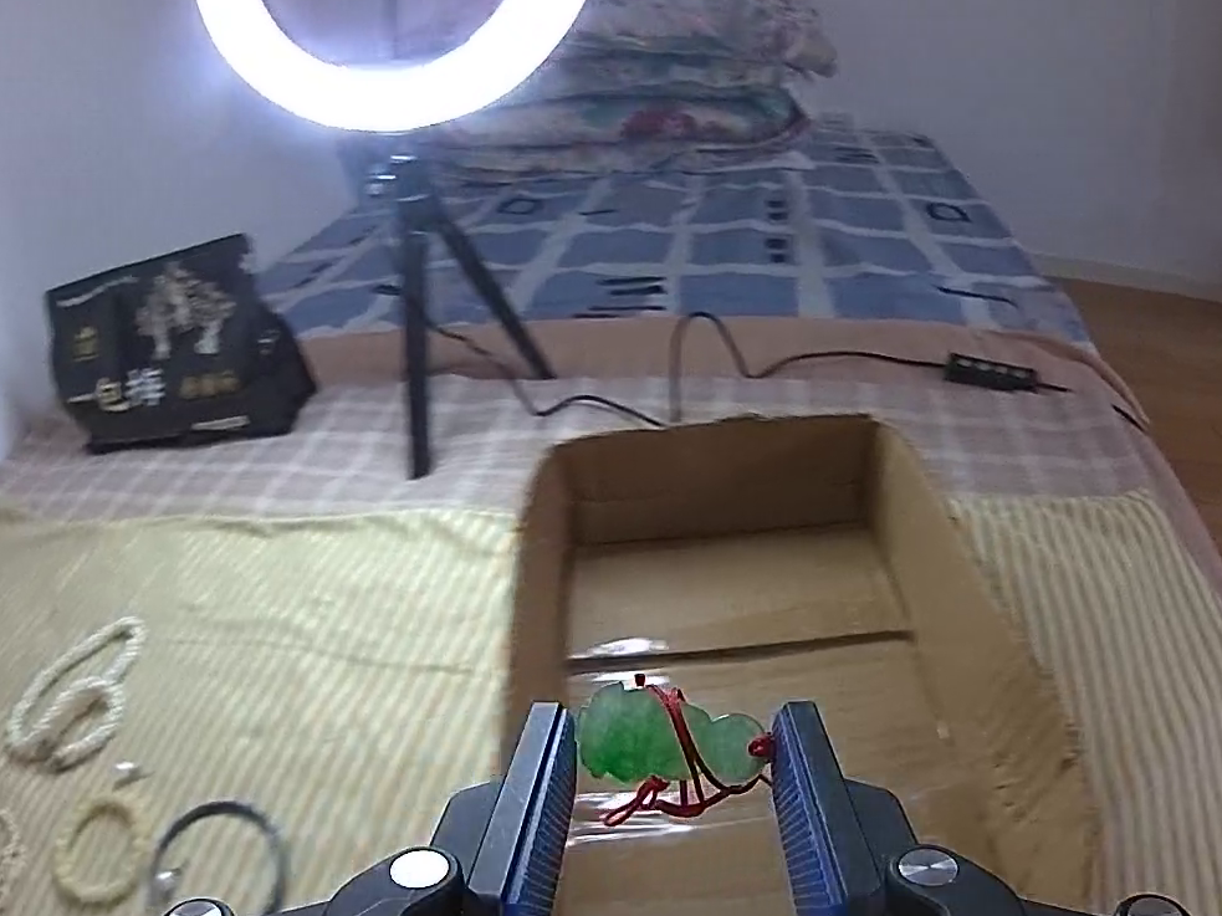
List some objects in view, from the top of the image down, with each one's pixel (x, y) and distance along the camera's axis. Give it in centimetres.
- black plastic bag: [180, 347], 48.1 cm
- black power strip: [992, 374], 50.5 cm
- white pearl necklace: [42, 741], 29.2 cm

